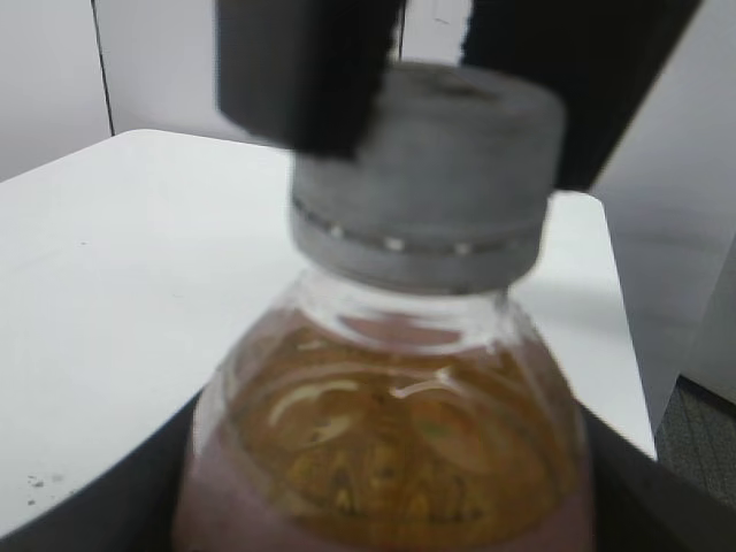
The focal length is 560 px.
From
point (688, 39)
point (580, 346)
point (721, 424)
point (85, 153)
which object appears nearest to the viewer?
point (580, 346)

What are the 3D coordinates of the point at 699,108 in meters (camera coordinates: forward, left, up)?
(0.544, -0.316, 0.141)

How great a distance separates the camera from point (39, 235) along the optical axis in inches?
18.70

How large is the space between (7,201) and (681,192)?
657mm

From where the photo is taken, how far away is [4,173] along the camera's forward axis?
647 millimetres

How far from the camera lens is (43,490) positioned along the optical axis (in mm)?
261

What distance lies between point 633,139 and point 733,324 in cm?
75.0

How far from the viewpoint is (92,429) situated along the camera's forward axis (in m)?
0.295

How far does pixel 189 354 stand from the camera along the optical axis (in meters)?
0.350

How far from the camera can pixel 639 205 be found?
60.4 cm

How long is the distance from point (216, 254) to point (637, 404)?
1.048 ft

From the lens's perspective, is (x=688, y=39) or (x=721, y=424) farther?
(x=721, y=424)

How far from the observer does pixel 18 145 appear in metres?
0.659

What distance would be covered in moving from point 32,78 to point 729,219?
2.541 ft

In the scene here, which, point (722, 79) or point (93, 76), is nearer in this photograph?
point (722, 79)

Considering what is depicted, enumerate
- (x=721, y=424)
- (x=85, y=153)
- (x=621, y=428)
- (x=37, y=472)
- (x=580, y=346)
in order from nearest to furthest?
(x=37, y=472) → (x=621, y=428) → (x=580, y=346) → (x=85, y=153) → (x=721, y=424)

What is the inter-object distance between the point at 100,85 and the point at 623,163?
64.6 cm

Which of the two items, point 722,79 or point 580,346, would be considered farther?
point 722,79

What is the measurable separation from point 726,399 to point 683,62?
3.157 ft

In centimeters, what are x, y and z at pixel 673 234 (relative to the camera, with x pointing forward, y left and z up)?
(60.7, -32.5, 2.4)

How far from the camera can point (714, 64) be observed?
524 millimetres

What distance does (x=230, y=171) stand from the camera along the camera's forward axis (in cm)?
61.9

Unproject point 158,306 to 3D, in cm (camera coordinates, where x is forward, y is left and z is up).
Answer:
(39.4, 14.6, -3.4)
